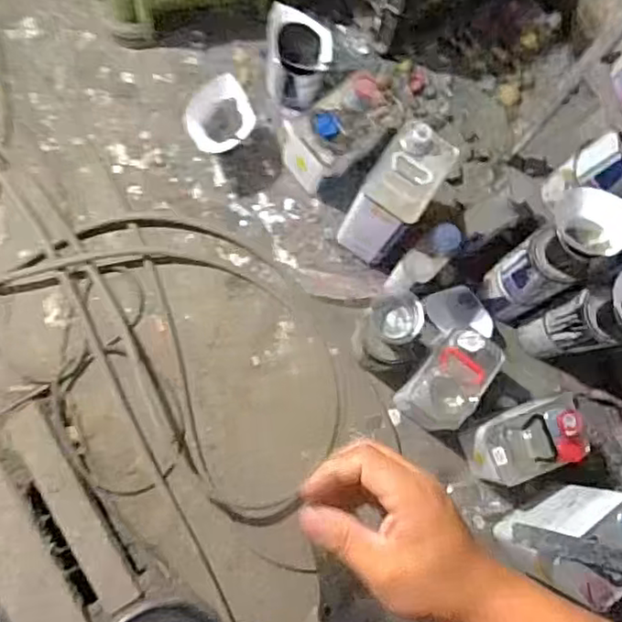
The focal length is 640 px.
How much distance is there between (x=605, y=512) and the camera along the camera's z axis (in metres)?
0.956

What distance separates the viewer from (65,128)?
1344 millimetres

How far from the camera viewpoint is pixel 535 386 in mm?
1336

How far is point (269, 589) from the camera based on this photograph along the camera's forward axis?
1207 mm

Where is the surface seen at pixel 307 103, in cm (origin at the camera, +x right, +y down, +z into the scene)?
(0.0, -41.1, 134.4)

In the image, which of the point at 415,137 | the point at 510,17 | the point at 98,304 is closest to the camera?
the point at 415,137

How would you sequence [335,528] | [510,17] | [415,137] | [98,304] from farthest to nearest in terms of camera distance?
1. [510,17]
2. [98,304]
3. [415,137]
4. [335,528]

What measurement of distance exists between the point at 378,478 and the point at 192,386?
0.949 meters

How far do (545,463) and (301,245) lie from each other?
2.096ft

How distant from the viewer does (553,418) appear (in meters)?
1.135

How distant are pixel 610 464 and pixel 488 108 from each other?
2.709 ft

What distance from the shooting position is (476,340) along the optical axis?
1.113 meters

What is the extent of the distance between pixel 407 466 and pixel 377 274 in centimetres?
97.9

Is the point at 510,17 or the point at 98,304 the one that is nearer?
the point at 98,304

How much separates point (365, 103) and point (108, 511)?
0.918 meters

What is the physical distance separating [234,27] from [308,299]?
1.909ft

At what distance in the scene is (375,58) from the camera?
1410mm

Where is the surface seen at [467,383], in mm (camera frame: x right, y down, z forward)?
(287, 138, 1131)

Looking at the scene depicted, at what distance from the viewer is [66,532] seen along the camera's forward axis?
119.4 cm

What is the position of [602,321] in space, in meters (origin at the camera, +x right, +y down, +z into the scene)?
(0.492, 0.024, 1.049)

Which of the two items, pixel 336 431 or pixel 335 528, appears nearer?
pixel 335 528

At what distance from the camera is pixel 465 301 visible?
51.29 inches

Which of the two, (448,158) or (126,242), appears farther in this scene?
(126,242)
